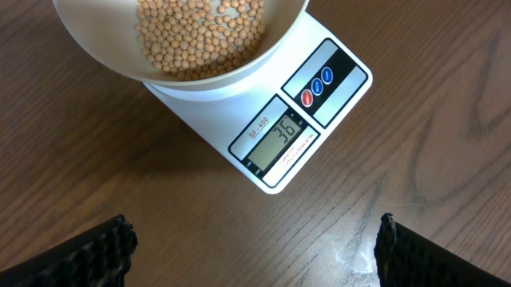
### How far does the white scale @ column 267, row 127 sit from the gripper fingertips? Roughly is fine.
Approximately 6 in

